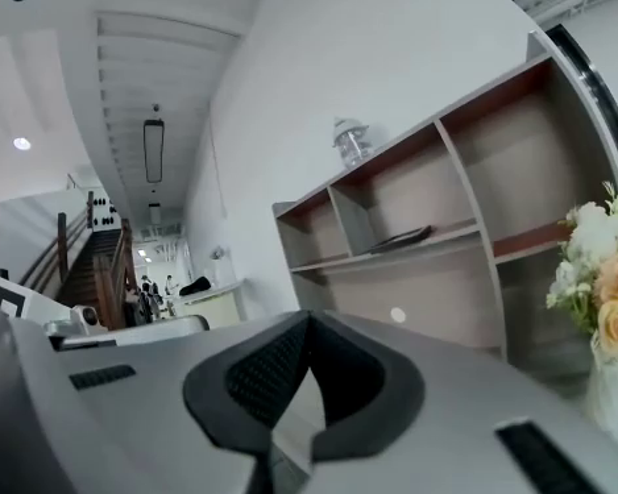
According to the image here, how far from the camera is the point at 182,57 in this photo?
1027 mm

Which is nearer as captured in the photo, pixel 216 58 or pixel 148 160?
pixel 216 58

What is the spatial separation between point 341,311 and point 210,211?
5.974ft

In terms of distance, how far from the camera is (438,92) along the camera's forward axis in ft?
1.129

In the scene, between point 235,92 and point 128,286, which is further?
point 128,286

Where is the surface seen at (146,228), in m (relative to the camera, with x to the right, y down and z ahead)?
(-3.998, -0.336, 4.102)

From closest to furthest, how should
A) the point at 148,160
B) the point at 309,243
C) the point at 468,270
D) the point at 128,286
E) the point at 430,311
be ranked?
1. the point at 468,270
2. the point at 430,311
3. the point at 309,243
4. the point at 148,160
5. the point at 128,286

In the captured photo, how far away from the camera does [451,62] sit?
0.952ft

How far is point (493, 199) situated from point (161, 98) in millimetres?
2494

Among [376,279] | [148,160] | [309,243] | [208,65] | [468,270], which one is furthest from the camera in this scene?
[148,160]

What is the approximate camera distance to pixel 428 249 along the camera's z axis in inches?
18.74

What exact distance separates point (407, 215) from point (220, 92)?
1.884 metres

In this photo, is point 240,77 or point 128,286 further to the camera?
point 128,286

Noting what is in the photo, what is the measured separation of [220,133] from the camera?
145.7 centimetres

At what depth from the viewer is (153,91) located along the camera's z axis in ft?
4.015

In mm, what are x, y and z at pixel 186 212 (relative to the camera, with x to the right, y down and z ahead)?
(-2416, -618, 3503)

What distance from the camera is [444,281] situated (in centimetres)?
46.4

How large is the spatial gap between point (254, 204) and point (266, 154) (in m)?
0.317

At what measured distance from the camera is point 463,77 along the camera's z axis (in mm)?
287

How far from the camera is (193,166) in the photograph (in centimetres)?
257.9

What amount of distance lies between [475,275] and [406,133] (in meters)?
0.372

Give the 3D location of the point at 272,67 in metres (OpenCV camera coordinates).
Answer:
(-0.199, -0.933, 0.784)

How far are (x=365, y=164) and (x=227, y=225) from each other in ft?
4.737
